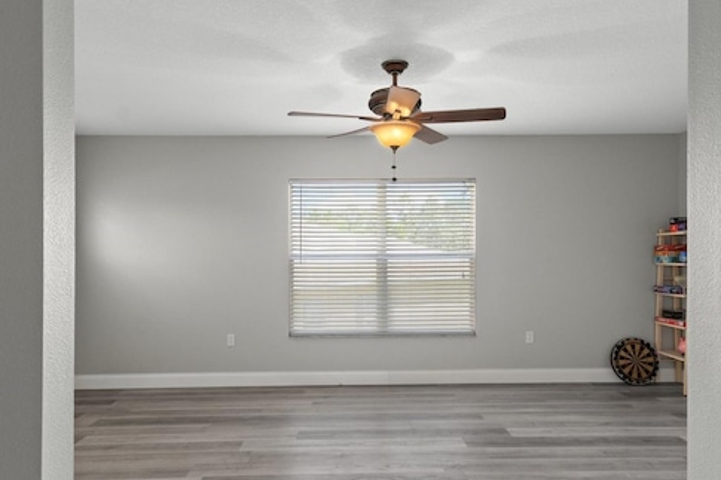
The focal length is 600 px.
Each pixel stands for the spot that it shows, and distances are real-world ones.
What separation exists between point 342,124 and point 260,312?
199cm

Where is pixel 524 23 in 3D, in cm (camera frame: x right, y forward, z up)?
(81, 296, 108)

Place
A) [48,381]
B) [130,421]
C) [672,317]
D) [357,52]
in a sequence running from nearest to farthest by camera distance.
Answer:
[48,381], [357,52], [130,421], [672,317]

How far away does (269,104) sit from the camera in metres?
4.64

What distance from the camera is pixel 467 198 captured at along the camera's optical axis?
232 inches

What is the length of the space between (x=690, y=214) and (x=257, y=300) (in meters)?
4.82

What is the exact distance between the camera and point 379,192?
5897 millimetres

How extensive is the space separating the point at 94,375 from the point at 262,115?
3.04 metres

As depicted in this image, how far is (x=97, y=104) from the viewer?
4.68 metres

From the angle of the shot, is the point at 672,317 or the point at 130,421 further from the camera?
the point at 672,317

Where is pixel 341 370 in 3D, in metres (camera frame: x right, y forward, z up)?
(-0.19, 5.84, -1.27)

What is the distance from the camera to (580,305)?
585cm

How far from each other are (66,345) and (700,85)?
1.59 meters

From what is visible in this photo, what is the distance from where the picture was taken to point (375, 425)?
4.44m

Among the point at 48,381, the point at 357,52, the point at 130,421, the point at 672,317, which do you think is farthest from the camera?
the point at 672,317

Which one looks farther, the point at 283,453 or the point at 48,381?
the point at 283,453

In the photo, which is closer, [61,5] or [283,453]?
[61,5]

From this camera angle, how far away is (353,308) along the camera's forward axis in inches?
232

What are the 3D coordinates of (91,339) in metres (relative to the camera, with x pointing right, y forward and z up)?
(-2.58, 5.86, -0.96)

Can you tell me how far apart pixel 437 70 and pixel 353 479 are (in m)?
2.48

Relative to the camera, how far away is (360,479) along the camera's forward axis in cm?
337

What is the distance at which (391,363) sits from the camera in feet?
19.2

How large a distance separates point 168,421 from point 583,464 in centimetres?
304
